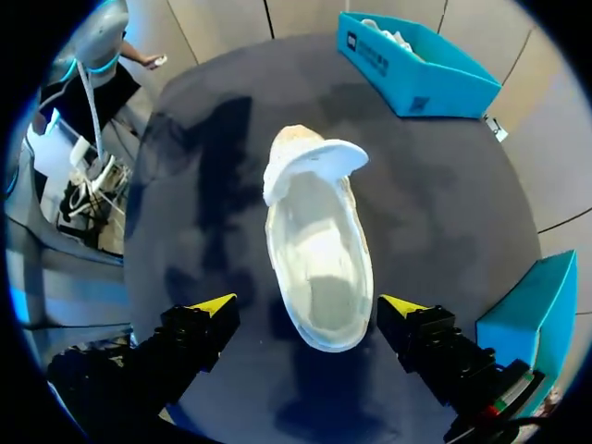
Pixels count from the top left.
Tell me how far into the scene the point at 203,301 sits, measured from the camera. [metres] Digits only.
0.251
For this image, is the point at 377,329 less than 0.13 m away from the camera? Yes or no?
No
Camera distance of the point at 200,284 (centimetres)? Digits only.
25.8
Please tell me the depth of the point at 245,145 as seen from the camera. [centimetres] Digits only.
31.7
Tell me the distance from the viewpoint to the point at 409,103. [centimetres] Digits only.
27.6
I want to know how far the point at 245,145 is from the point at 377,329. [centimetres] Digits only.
36.5
